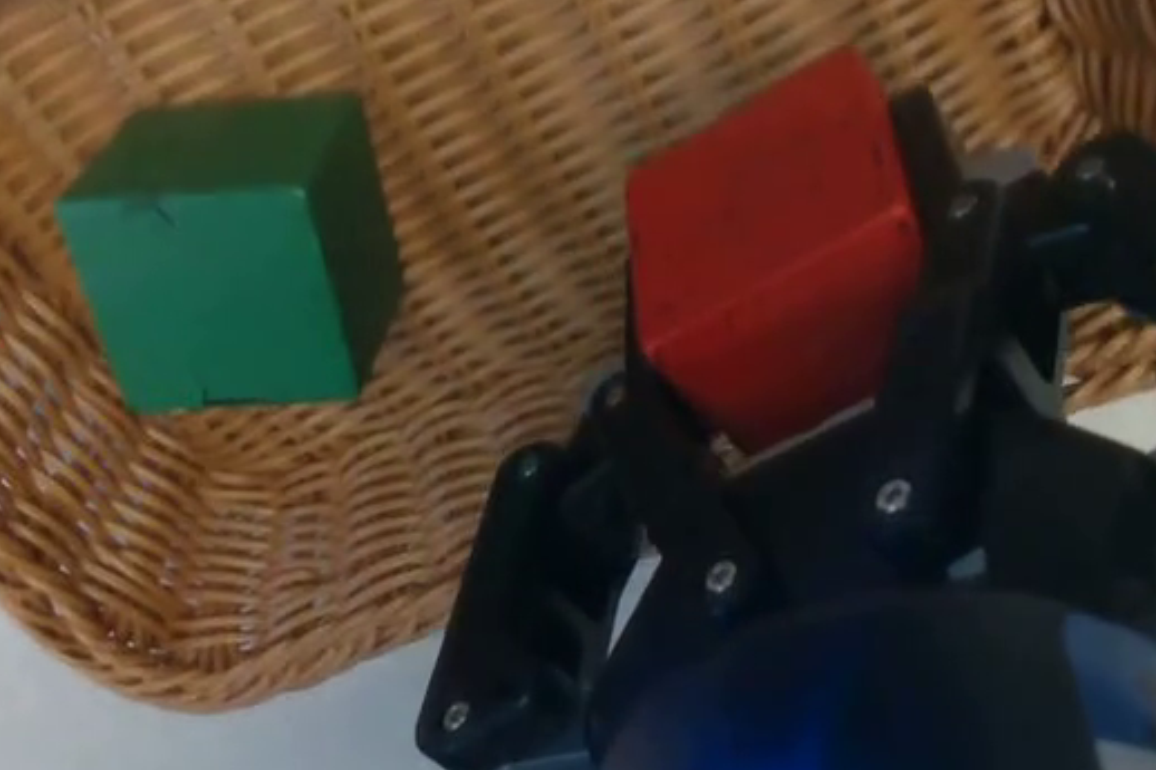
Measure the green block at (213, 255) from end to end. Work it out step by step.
Actual size ≈ 7.1 cm
Edge pixels: (73, 266), (396, 242)
Size in the image = √((396 - 73)² + (266 - 242)²) = 324 px
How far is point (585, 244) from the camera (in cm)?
32.4
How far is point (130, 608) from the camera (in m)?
0.34
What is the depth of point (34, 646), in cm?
42.3
